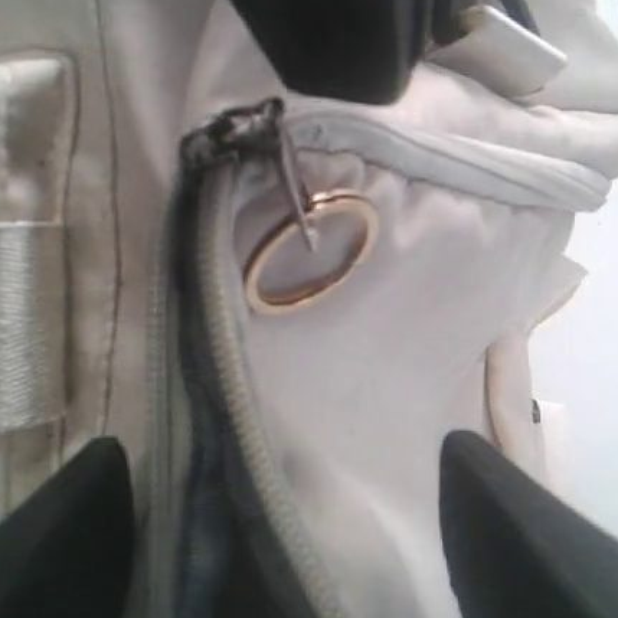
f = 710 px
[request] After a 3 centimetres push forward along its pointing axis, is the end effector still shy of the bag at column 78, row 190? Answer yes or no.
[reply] no
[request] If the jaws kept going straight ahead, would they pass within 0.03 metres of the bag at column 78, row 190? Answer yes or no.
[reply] no
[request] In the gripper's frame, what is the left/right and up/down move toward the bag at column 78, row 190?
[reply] left: 3.3 centimetres, up: 5.0 centimetres
